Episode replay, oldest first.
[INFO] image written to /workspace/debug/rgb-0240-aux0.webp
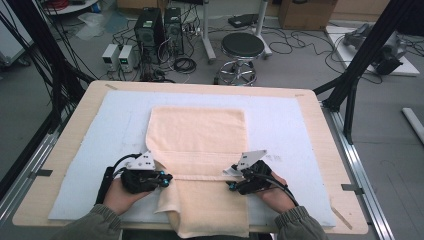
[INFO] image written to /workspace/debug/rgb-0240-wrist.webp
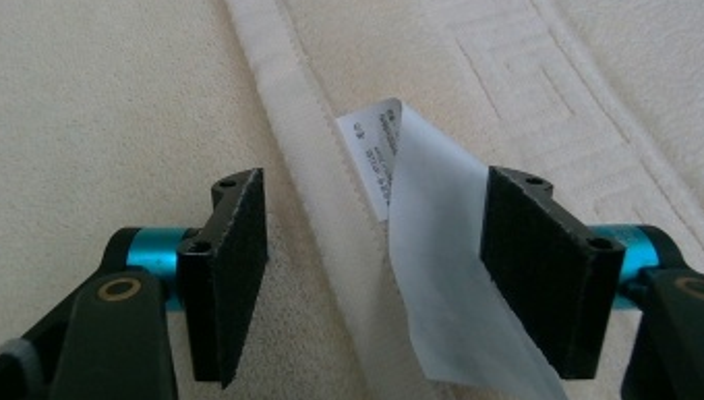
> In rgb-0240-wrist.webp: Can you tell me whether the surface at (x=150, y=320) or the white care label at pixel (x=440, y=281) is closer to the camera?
The surface at (x=150, y=320).
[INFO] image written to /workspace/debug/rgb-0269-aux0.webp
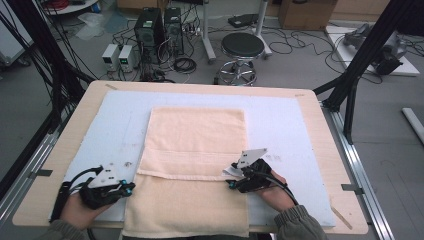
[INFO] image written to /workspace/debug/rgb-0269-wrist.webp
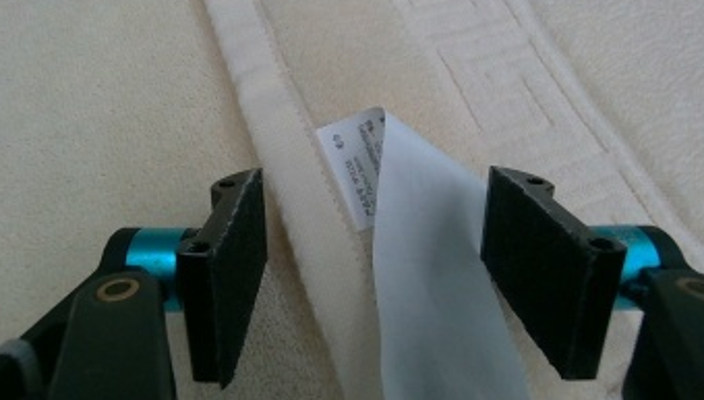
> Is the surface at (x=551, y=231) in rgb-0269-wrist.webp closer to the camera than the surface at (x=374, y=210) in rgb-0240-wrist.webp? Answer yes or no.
Yes.
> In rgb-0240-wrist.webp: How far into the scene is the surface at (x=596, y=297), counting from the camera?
0.073 m.
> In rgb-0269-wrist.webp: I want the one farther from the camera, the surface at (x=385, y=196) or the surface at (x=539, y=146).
The surface at (x=539, y=146).
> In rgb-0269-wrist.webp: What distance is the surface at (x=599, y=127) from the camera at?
0.141 m.
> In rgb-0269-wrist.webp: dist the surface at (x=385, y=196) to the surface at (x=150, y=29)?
0.095 m.
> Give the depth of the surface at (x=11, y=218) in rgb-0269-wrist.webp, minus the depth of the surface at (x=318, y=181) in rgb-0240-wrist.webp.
-0.038 m.
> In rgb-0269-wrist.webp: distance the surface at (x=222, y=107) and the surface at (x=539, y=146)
0.094 m.
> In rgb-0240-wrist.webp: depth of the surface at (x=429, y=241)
0.127 m.
